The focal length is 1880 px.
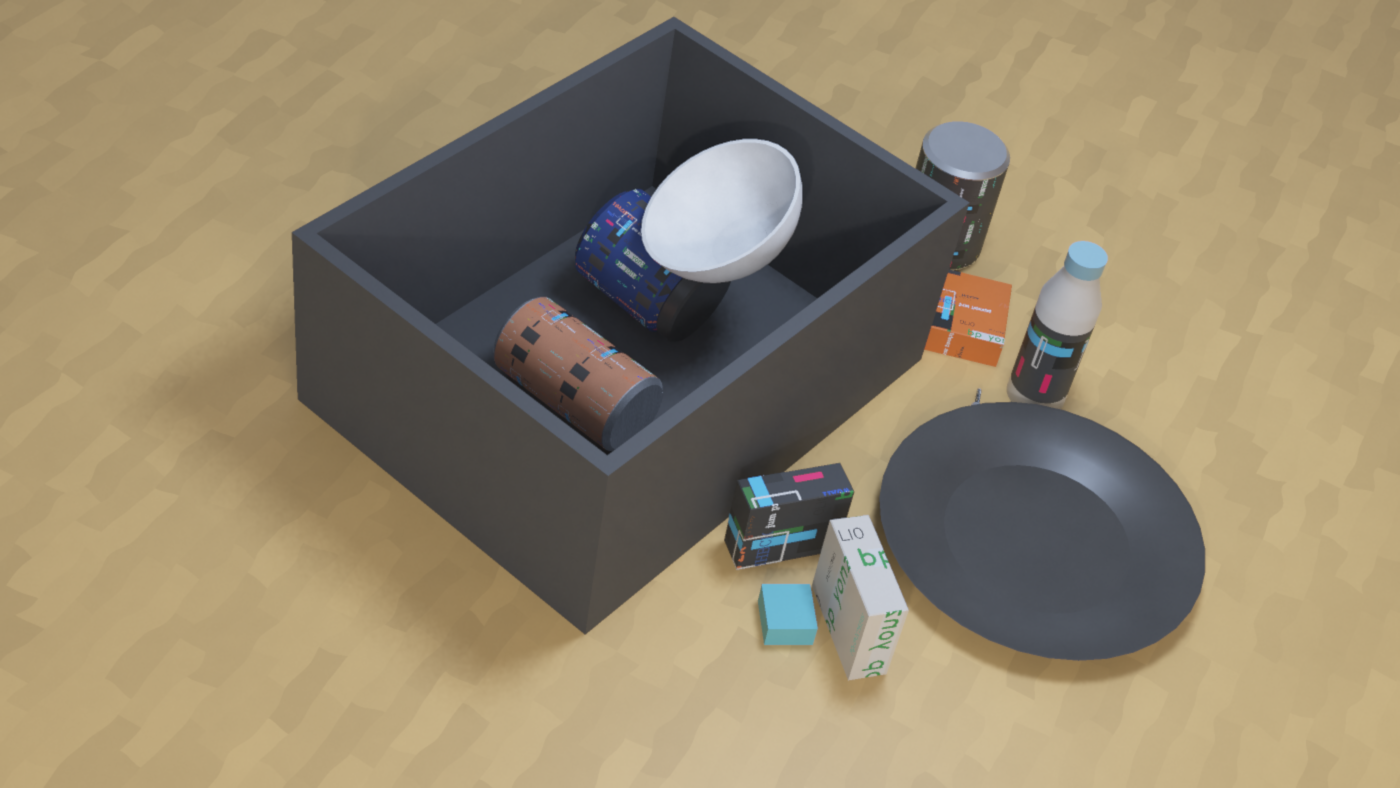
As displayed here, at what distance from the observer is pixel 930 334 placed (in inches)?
60.40

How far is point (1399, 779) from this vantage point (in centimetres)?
131.4

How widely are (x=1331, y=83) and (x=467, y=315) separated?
0.94 meters

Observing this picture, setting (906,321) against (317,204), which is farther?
(317,204)

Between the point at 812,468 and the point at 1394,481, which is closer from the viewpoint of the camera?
the point at 812,468

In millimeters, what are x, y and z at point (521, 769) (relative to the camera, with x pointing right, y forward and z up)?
(-116, 1228, -245)

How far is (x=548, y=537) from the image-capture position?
4.180 ft

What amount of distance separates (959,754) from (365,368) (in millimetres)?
491

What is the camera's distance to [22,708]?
1.21 meters

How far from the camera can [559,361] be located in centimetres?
139.9

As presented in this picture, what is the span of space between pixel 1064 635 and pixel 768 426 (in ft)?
0.85

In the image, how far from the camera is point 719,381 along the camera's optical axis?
4.117ft

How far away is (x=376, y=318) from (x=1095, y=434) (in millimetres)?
574

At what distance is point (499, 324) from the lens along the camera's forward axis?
1.50 meters

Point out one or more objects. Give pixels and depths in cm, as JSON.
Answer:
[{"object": "box", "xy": [785, 514], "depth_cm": 133.3}, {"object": "jar", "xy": [638, 274], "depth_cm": 146.3}]

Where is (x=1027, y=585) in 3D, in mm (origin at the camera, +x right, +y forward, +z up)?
(241, 1385, -141)

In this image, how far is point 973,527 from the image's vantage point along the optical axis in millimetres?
1417

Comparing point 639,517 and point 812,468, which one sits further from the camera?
point 812,468
